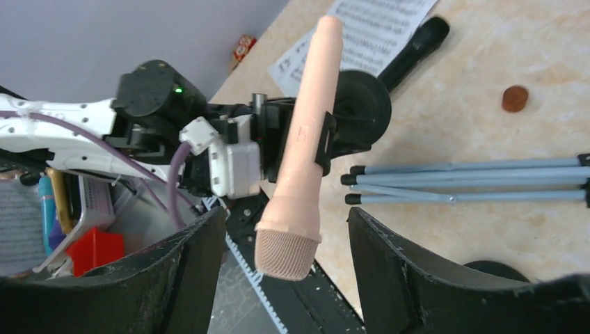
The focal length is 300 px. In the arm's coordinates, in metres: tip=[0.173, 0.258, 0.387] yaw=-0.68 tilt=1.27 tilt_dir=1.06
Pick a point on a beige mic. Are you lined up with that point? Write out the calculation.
Beige mic: at (287, 227)
Going straight down, the gripper lands at: (407, 258)
Offset right in the picture ~ -0.029 m
Offset up in the picture ~ 0.001 m
Picture right, in the arm's axes = (cos(yaw), sin(yaw)) = (cos(-0.68), sin(-0.68)) = (0.778, -0.629)
Picture up, in the arm's axes = (-sin(yaw), cos(yaw)) = (0.629, 0.778)
Move = offset right * picture right + offset up * picture up = -0.029 * (0.778, -0.629) + 0.001 * (0.629, 0.778) = (-0.022, 0.019) m
Target = tip + move = (0.173, 0.258) + (-0.022, 0.019) = (0.151, 0.277) m
Distance to move = sqrt((-0.022)**2 + 0.019**2) = 0.029 m
Lined up (within 0.02 m)? 0.029 >= 0.02, so no
